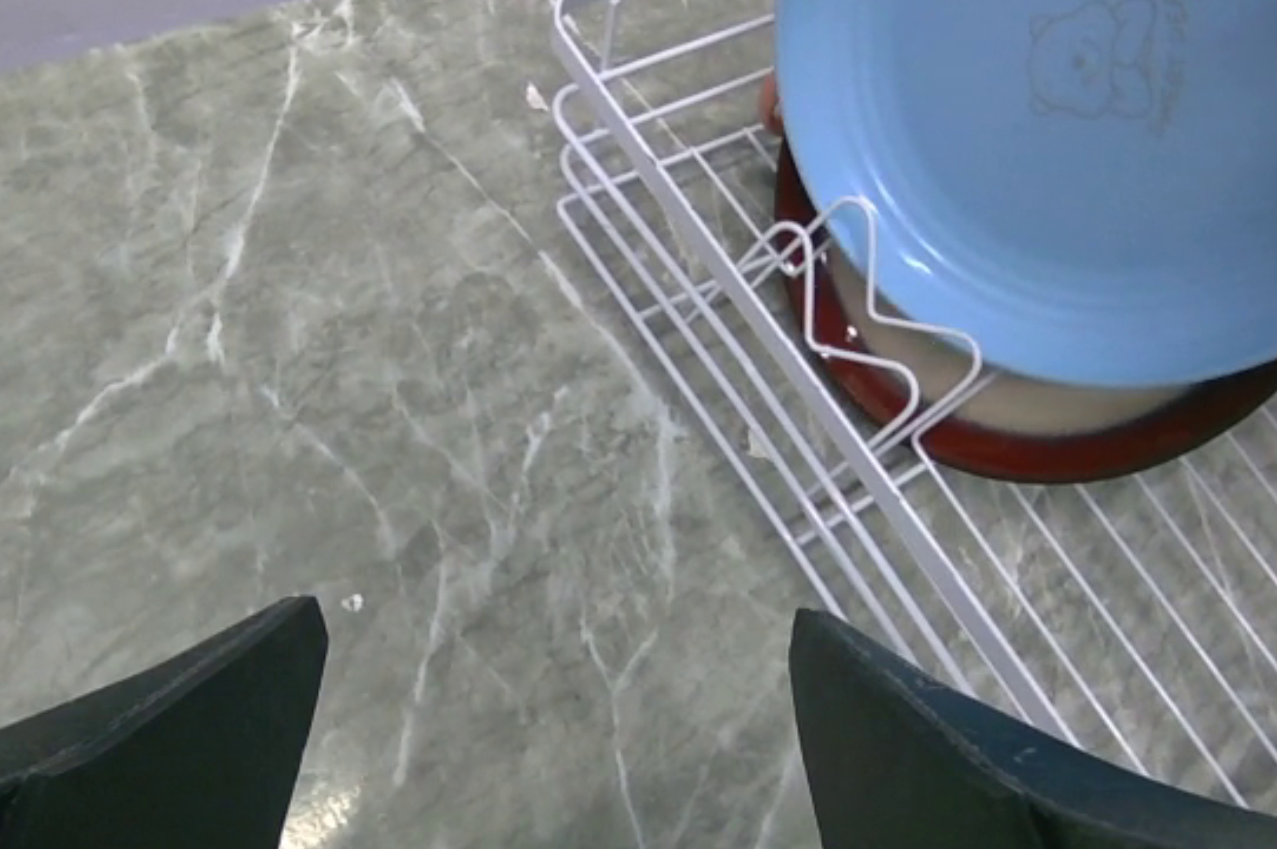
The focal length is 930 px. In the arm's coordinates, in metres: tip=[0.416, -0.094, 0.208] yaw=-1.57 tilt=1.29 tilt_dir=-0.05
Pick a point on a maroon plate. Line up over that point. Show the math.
Maroon plate: at (1068, 430)
Spot straight below the gripper: (479, 778)
Error right in the picture ≈ 0.208 m
Error up in the picture ≈ 0.126 m
Picture right, in the arm's axes = (cos(yaw), sin(yaw)) = (cos(-1.57), sin(-1.57)) = (0.001, -1.000)
Picture up, in the arm's axes = (-sin(yaw), cos(yaw)) = (1.000, 0.001)
Move = error right × picture right + error up × picture up = 0.208 × (0.001, -1.000) + 0.126 × (1.000, 0.001) = (0.126, -0.208) m
Target = tip + move = (0.416, -0.094) + (0.126, -0.208) = (0.542, -0.302) m
Distance to move = √(0.126² + (-0.208)²) = 0.243 m
Lined up to begin with (within 0.02 m)? 0.243 ≥ 0.02, so no
